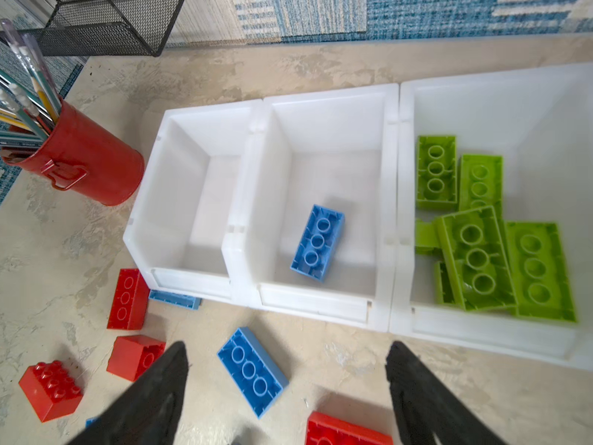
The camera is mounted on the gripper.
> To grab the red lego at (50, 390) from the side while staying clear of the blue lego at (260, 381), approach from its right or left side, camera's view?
left
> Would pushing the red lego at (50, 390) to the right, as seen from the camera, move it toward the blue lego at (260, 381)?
yes
